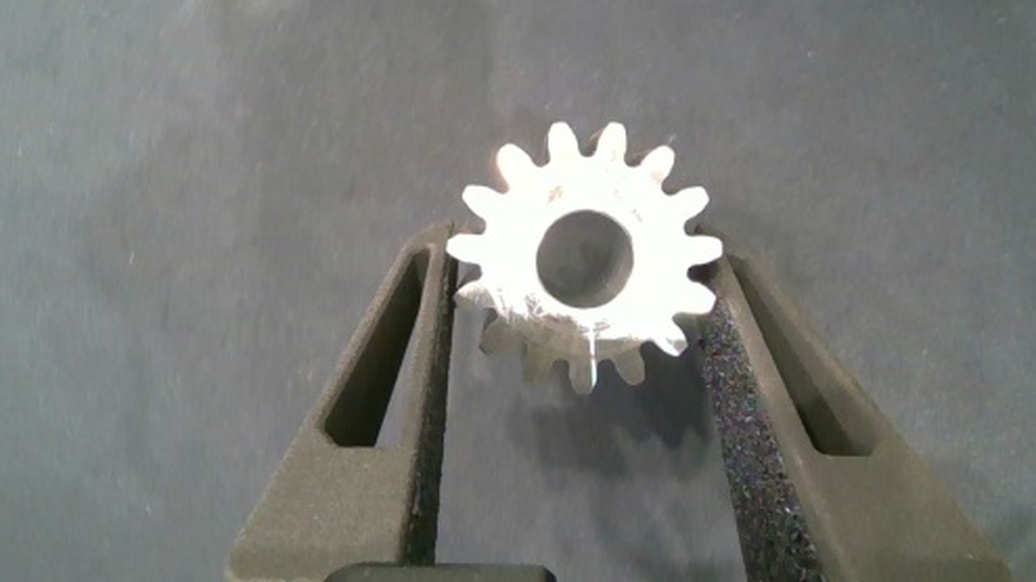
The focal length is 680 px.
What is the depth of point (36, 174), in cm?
17.4
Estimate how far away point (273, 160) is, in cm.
16.9
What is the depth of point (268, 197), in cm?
16.9
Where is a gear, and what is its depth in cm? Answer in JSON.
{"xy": [578, 204], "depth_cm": 10.2}
